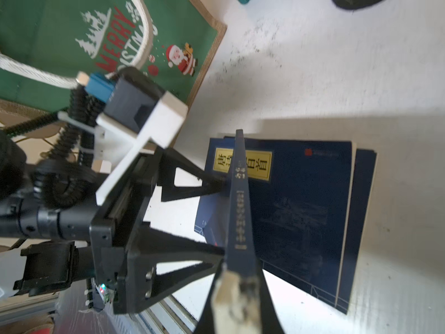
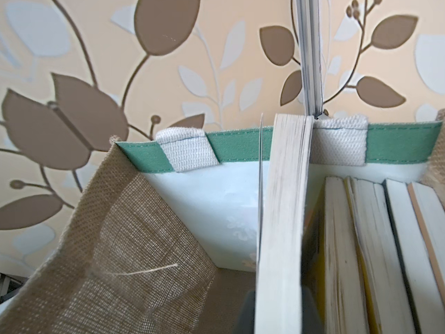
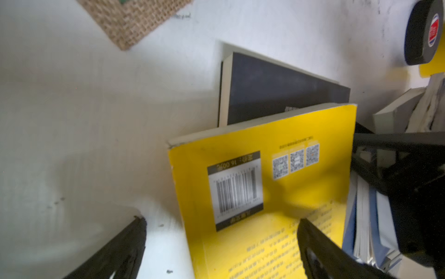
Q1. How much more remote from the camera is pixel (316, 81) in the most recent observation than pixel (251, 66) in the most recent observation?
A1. approximately 3.2 cm

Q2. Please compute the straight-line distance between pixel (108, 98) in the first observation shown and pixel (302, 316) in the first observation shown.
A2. approximately 24.4 cm

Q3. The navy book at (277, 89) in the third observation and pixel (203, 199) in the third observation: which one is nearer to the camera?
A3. pixel (203, 199) in the third observation

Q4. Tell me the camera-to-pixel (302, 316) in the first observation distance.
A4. approximately 18.1 cm

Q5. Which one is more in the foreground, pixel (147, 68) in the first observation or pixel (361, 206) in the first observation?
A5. pixel (361, 206) in the first observation

